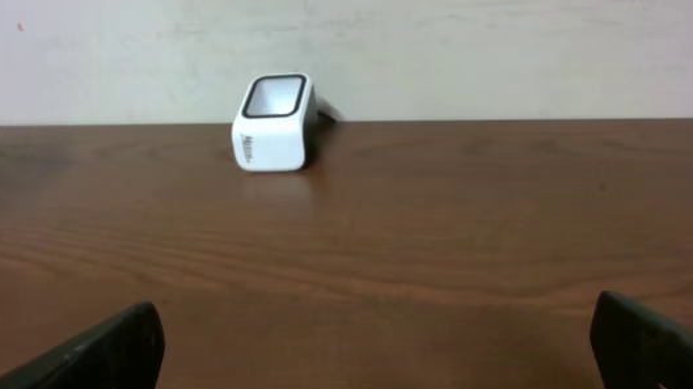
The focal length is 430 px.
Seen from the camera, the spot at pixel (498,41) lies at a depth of 51 cm.
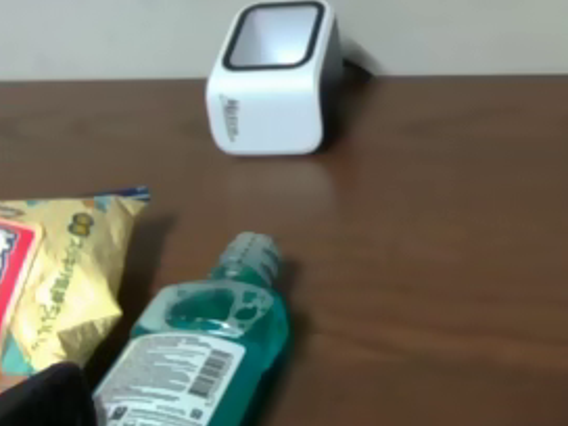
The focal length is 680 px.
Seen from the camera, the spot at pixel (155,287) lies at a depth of 41 cm.
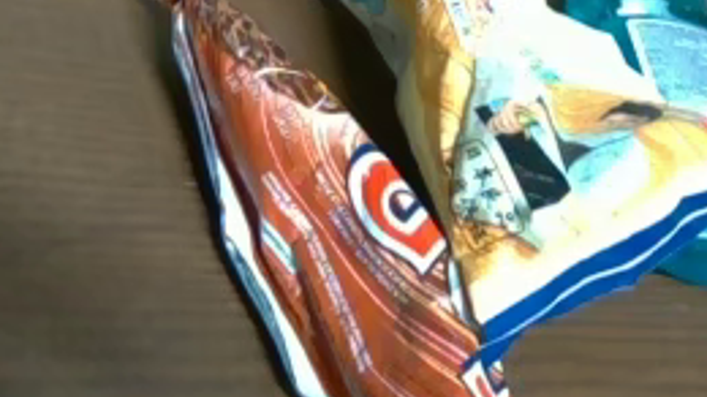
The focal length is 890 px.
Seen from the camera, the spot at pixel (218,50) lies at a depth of 23 cm.
